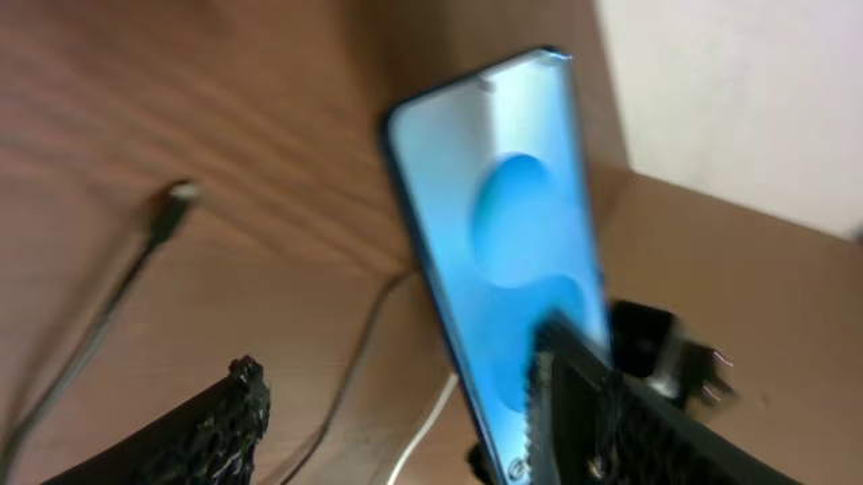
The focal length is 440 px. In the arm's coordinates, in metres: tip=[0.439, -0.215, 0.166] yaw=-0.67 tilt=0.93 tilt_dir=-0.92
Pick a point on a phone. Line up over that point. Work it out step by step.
Phone: pixel (480, 136)
Spot straight below the gripper: (102, 165)
Error right in the image ≈ 0.063 m
Error up in the image ≈ 0.030 m
Image right, in the arm's axes = (cos(yaw), sin(yaw)) = (cos(-0.67), sin(-0.67)) = (0.784, -0.621)
Image up, in the arm's axes = (-sin(yaw), cos(yaw)) = (0.621, 0.784)
Move = error right × image right + error up × image up = 0.063 × (0.784, -0.621) + 0.030 × (0.621, 0.784) = (0.068, -0.016) m
Goal = tip + move = (0.439, -0.215) + (0.068, -0.016) = (0.507, -0.231) m
Distance to move = √(0.068² + (-0.016)²) = 0.070 m
Lined up to begin with (within 0.02 m)? 0.070 ≥ 0.02, so no
